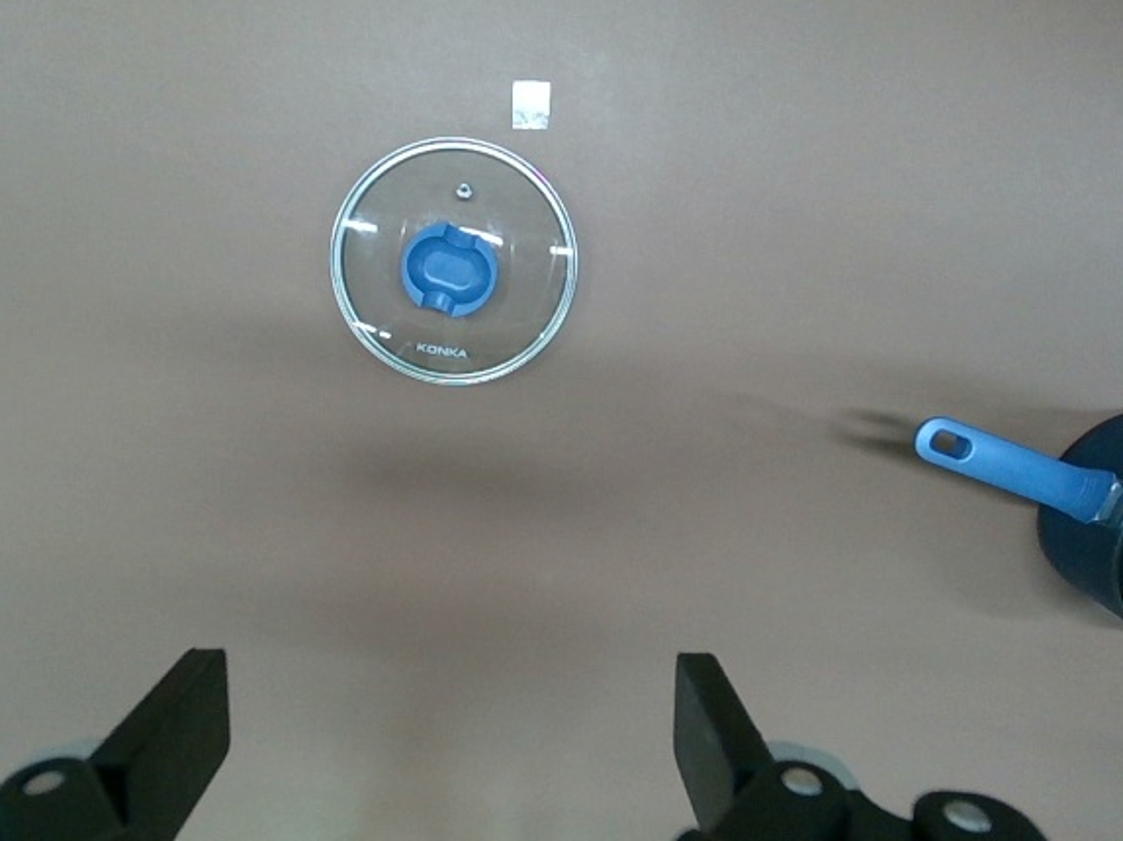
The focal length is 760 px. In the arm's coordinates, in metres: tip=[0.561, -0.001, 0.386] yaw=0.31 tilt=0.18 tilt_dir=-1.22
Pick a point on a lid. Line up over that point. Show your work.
Lid: pixel (454, 261)
Going straight down, the gripper lands at: (483, 325)
Gap right in the image: about -0.018 m
Gap up in the image: about 0.048 m
Image right, in the arm's axes = (cos(yaw), sin(yaw)) = (cos(0.31), sin(0.31)) = (0.952, 0.305)
Image up, in the arm's axes = (-sin(yaw), cos(yaw)) = (-0.305, 0.952)
Move = gap right * image right + gap up * image up = -0.018 * (0.952, 0.305) + 0.048 * (-0.305, 0.952) = (-0.032, 0.040) m
Goal = tip + move = (0.561, -0.001) + (-0.032, 0.040) = (0.529, 0.039) m
Distance to move = sqrt((-0.032)^2 + 0.040^2) = 0.051 m
Lined up to begin with (within 0.02 m)? 0.051 >= 0.02, so no
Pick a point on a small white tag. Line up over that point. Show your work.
Small white tag: pixel (535, 100)
Going straight down, the gripper lands at: (483, 325)
Gap right in the image: about 0.038 m
Gap up in the image: about 0.151 m
Image right, in the arm's axes = (cos(yaw), sin(yaw)) = (cos(0.31), sin(0.31)) = (0.952, 0.305)
Image up, in the arm's axes = (-sin(yaw), cos(yaw)) = (-0.305, 0.952)
Move = gap right * image right + gap up * image up = 0.038 * (0.952, 0.305) + 0.151 * (-0.305, 0.952) = (-0.010, 0.155) m
Goal = tip + move = (0.561, -0.001) + (-0.010, 0.155) = (0.551, 0.154) m
Distance to move = sqrt((-0.010)^2 + 0.155^2) = 0.155 m
Lined up to begin with (within 0.02 m)? 0.155 >= 0.02, so no
